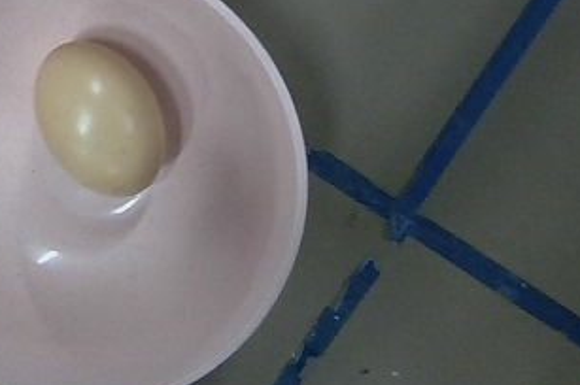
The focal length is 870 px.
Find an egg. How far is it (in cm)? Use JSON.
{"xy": [97, 104], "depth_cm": 29.8}
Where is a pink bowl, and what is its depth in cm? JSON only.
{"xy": [46, 293], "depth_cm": 30.5}
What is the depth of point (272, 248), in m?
0.30
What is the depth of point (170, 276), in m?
0.32
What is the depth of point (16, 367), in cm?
28.1
